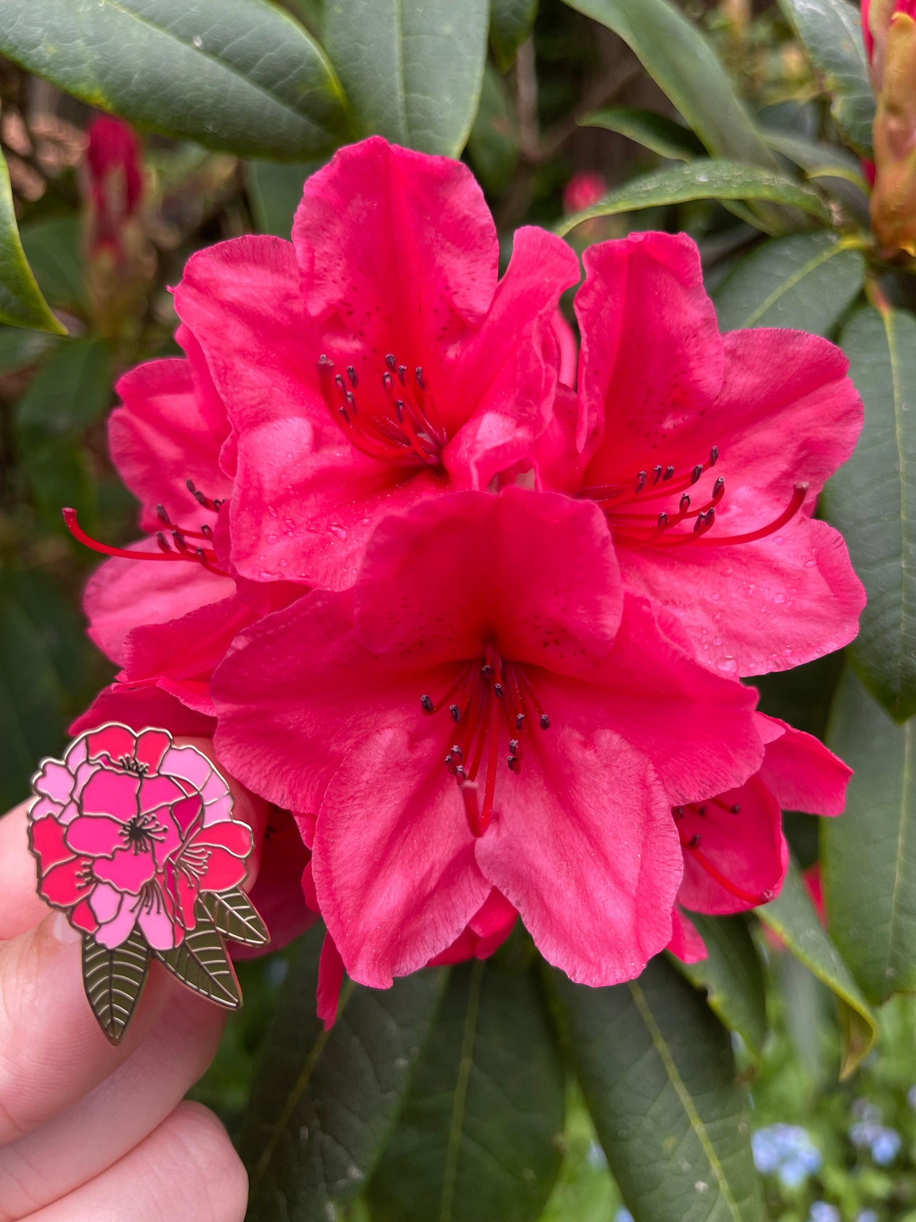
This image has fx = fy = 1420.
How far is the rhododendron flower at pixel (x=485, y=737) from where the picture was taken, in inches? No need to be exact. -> about 9 inches
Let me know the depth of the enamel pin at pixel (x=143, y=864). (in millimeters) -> about 210 millimeters
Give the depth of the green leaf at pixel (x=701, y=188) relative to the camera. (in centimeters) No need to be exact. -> about 26 centimeters
